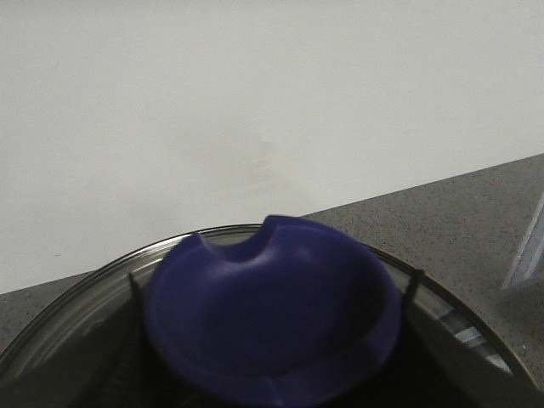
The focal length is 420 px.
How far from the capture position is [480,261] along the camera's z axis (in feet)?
1.29

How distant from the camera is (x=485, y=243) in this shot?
0.41 metres

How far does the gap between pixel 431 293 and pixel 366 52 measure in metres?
0.28

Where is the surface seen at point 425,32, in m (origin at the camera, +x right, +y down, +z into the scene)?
(0.157, -0.156, 0.431)

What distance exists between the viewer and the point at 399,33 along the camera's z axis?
1.369 feet

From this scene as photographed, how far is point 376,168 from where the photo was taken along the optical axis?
49.3cm

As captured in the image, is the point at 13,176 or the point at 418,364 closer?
the point at 418,364

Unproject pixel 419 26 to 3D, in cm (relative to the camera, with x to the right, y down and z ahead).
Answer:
(14.8, -16.0, 42.4)

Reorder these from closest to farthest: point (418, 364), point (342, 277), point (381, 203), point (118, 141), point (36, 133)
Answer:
point (418, 364)
point (342, 277)
point (36, 133)
point (118, 141)
point (381, 203)

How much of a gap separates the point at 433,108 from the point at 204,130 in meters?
0.27

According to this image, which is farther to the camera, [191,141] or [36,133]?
[191,141]

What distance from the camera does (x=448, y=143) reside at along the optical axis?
525mm

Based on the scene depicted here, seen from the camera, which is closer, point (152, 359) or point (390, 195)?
point (152, 359)

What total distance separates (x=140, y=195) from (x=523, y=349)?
1.095 ft

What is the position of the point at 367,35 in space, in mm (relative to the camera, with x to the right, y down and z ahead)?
(91, -144, 403)

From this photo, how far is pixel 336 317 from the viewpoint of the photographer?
9.6 centimetres

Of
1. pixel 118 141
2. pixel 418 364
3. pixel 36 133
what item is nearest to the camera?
pixel 418 364

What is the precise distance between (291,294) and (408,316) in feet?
0.09

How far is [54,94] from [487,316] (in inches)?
14.76

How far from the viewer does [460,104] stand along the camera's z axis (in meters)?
0.50

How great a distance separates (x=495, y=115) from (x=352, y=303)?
52.7 centimetres

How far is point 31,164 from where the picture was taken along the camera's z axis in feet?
1.06

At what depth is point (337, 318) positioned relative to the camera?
96mm
